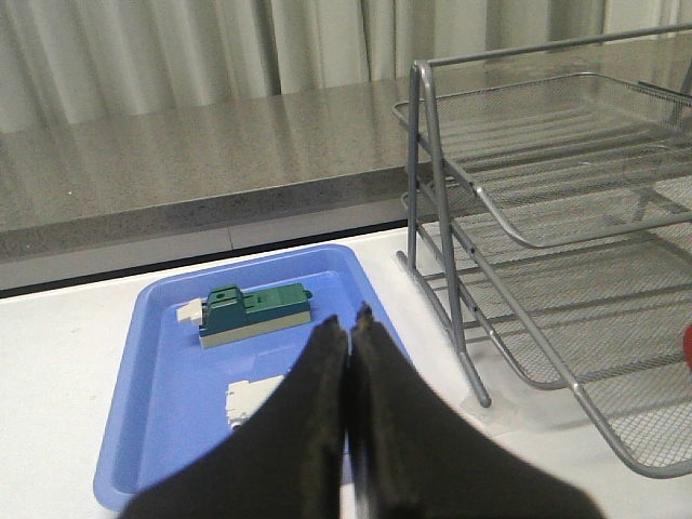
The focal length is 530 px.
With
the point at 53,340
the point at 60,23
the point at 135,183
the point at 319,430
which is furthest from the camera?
the point at 60,23

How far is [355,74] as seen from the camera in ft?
4.152

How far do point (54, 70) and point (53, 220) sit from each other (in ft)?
2.063

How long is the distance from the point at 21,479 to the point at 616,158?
60.0 centimetres

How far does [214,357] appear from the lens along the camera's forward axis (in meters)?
0.553

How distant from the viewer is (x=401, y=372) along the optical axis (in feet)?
0.309

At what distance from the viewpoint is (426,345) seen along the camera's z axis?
0.538 metres

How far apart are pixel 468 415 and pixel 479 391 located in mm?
22

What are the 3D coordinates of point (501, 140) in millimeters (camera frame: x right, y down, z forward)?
(170, -105, 586)

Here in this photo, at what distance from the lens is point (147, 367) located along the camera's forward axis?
0.536 meters

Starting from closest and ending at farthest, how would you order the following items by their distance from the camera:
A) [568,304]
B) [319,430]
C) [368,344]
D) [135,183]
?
[319,430] → [368,344] → [568,304] → [135,183]

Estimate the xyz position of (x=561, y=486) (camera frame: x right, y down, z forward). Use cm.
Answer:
(2.5, 2.9, 6.3)

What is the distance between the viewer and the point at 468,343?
534 mm

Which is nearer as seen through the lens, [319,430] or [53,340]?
[319,430]

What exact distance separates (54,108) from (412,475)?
1.389 metres

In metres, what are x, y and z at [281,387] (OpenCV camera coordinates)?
(-0.011, 0.026, 0.091)

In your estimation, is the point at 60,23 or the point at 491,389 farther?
the point at 60,23

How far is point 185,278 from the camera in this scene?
2.126ft

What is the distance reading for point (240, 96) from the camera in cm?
127.3

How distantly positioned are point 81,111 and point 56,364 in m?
0.818

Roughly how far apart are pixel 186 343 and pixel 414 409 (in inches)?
21.24

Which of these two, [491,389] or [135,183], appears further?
[135,183]

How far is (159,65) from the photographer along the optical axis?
1219mm
